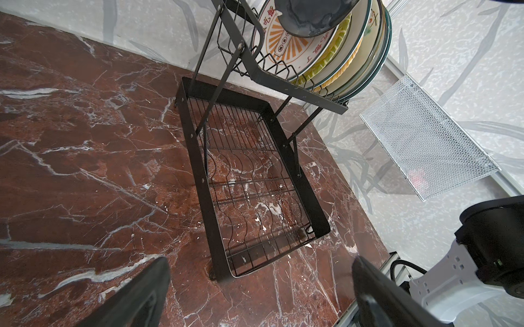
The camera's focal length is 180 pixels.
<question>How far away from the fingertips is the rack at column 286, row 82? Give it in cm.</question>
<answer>22.9</answer>
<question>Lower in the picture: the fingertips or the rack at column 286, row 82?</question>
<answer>the fingertips</answer>
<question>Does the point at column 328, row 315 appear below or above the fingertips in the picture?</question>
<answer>below</answer>
